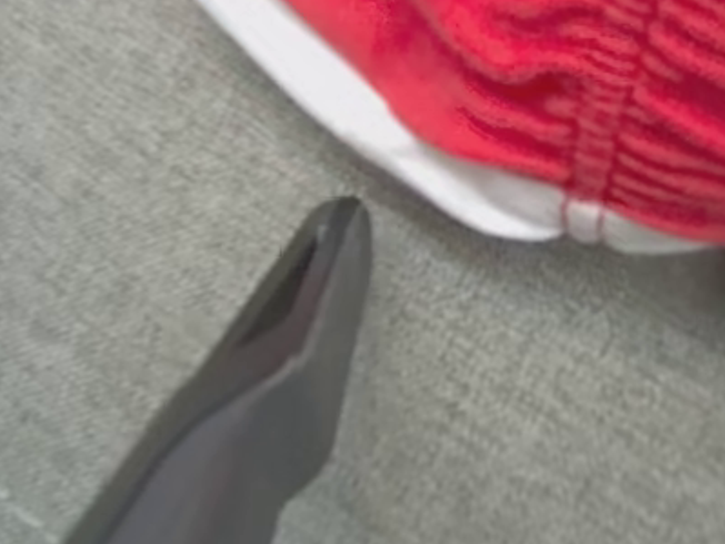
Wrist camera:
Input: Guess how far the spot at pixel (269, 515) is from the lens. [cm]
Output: 8.1
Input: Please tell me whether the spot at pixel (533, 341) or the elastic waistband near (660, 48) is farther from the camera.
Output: spot at pixel (533, 341)
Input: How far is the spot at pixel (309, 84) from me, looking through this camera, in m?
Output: 0.099
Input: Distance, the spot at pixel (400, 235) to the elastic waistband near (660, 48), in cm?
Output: 4.6
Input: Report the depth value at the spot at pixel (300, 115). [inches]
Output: 4.4
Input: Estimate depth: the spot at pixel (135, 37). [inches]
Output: 4.9
